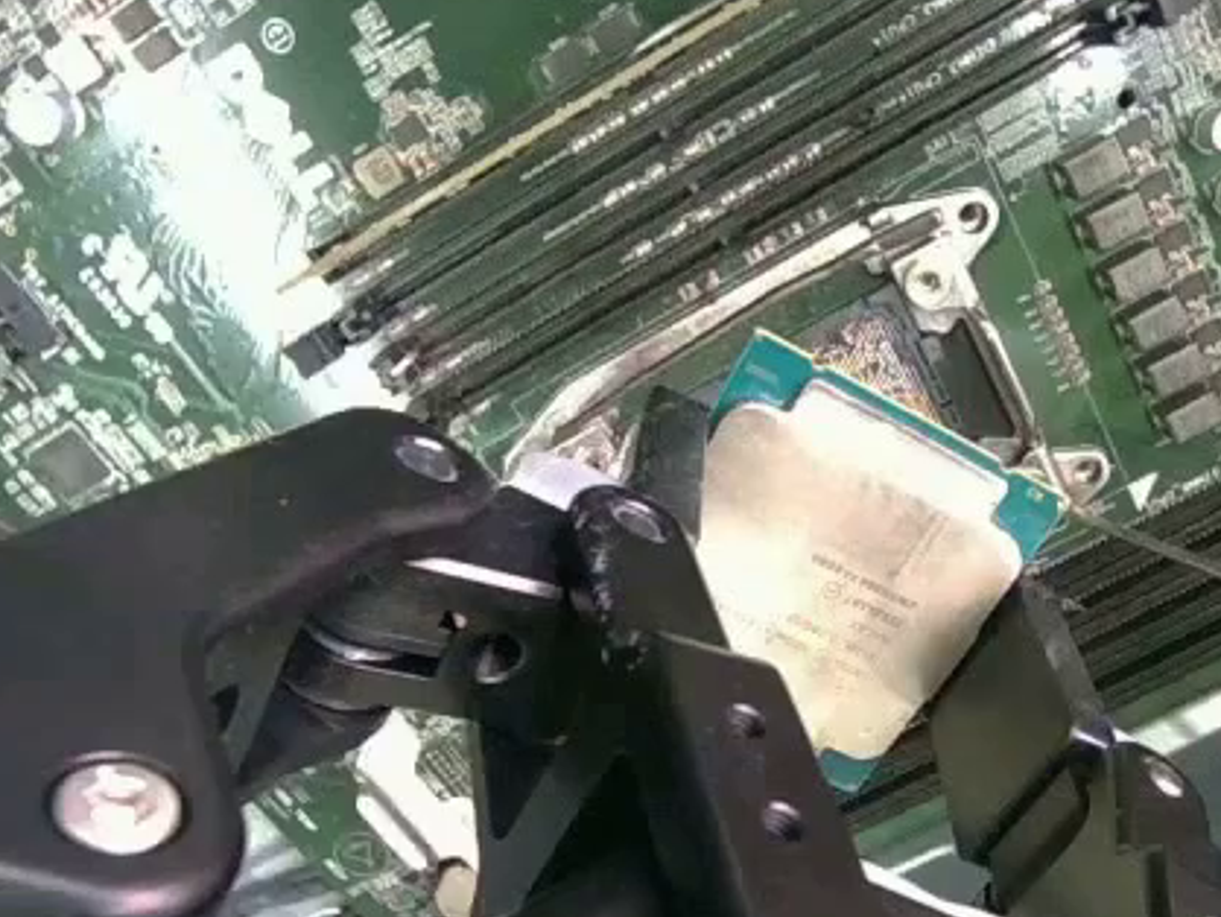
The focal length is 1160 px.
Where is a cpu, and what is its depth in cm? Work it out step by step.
Location: (860, 570)
Endpoints: (701, 454), (965, 652)
Apparent size = sqrt((965 - 701)^2 + (652 - 454)^2) = 330 px
True size: about 4.3 cm
Distance from the camera = focal length * true size / apparent size = 1160 * 4.3 / 330 = 15.1 cm
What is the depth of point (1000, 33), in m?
0.194
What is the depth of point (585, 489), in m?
0.117
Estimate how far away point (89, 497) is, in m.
0.222
